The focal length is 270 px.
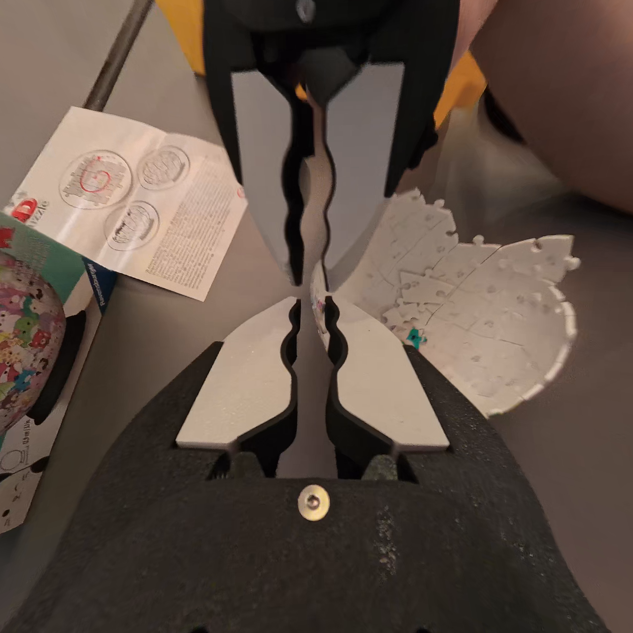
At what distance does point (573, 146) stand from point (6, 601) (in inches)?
20.00

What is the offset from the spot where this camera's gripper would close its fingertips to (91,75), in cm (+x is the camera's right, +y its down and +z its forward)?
(-23.6, -24.6, 13.6)

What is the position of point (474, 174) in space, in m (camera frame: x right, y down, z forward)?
(0.154, -0.138, 0.258)

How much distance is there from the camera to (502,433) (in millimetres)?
206

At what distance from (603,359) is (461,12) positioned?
0.27 m

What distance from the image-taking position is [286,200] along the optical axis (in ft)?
0.40

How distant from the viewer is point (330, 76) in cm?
11.7

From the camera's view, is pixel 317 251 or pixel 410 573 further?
pixel 317 251

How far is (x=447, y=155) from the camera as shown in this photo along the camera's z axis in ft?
0.86

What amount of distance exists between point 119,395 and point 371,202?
0.23m

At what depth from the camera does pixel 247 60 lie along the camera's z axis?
4.00 inches

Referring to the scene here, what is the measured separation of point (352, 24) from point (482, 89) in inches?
8.18

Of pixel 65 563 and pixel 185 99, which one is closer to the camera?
pixel 65 563

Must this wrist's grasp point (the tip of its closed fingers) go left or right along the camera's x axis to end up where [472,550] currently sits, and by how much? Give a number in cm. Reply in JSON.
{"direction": "right", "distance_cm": 2.7}

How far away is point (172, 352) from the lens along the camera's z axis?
0.22 metres

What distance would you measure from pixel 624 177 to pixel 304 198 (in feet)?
0.82

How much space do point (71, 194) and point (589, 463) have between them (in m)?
0.49

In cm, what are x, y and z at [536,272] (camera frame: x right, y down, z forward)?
(11.8, -2.4, 14.3)

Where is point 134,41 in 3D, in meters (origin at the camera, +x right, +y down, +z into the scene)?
(-0.199, -0.301, 0.291)

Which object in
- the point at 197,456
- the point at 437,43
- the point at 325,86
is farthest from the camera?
the point at 325,86

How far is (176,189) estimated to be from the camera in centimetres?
24.8

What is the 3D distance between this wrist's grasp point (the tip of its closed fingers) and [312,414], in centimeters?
10.6

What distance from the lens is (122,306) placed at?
0.23 metres

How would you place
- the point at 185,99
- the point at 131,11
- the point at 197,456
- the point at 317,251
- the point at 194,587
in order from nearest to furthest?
the point at 194,587, the point at 197,456, the point at 317,251, the point at 185,99, the point at 131,11

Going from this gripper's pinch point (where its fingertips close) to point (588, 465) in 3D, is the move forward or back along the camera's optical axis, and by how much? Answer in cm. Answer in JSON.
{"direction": "forward", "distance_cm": 5.8}

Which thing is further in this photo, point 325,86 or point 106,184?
point 106,184

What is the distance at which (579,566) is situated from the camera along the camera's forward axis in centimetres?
18.7
